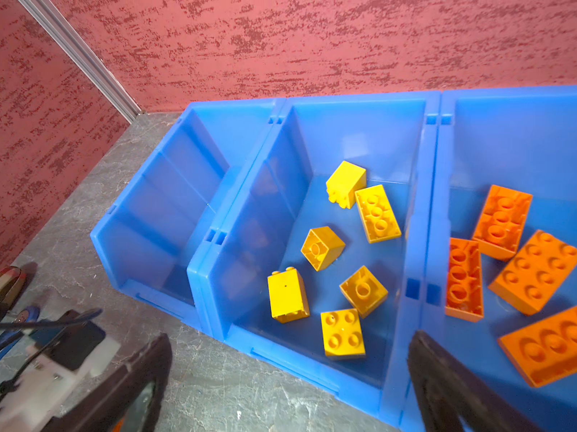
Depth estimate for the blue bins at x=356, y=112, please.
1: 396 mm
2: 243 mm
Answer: 2: 243 mm
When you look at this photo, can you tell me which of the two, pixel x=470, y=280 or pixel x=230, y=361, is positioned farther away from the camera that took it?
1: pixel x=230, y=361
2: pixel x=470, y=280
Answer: 1: pixel x=230, y=361
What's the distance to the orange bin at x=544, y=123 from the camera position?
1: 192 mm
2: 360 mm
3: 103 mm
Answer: 1: 192 mm
